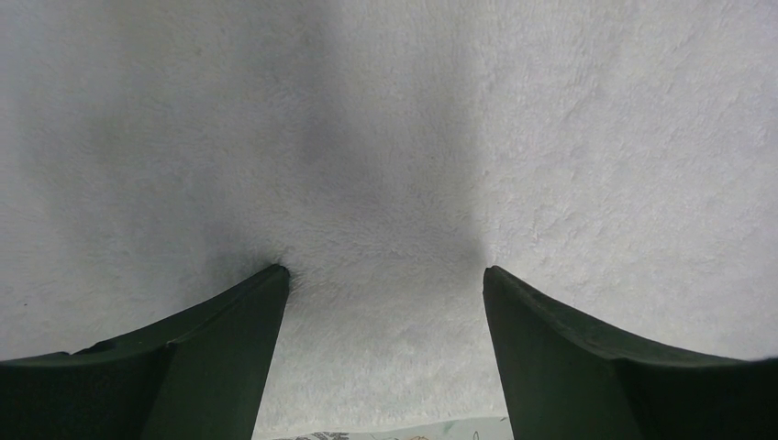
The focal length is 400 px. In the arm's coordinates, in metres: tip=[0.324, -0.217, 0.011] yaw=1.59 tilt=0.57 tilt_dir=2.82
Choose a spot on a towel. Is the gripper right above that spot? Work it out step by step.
Towel: at (395, 144)
Going straight down, the gripper lands at: (378, 263)
Gap right in the image ≈ 0.006 m
Gap up in the image ≈ 0.047 m
Image right, in the arm's axes = (cos(yaw), sin(yaw)) = (cos(1.59), sin(1.59)) = (-0.019, 1.000)
Image up, in the arm's axes = (-sin(yaw), cos(yaw)) = (-1.000, -0.019)
Move = gap right * image right + gap up * image up = 0.006 * (-0.019, 1.000) + 0.047 * (-1.000, -0.019) = (-0.047, 0.005) m
Goal = tip + move = (0.324, -0.217) + (-0.047, 0.005) = (0.277, -0.212) m
Distance to move = sqrt((-0.047)^2 + 0.005^2) = 0.047 m
Lined up (within 0.02 m)? 0.047 >= 0.02, so no
